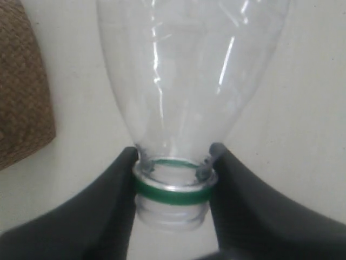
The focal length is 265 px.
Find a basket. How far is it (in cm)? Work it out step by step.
Pixel: (21, 92)
Endpoints: (27, 18), (27, 156)
Size in the image = 156 - 18 = 138 px
Actual size ≈ 13.8 cm
Distance from the camera = focal length × actual size / size in the image = 265 × 13.8 / 138 = 26.5 cm
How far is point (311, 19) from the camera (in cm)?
23.1
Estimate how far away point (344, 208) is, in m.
0.240
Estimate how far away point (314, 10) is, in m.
0.230
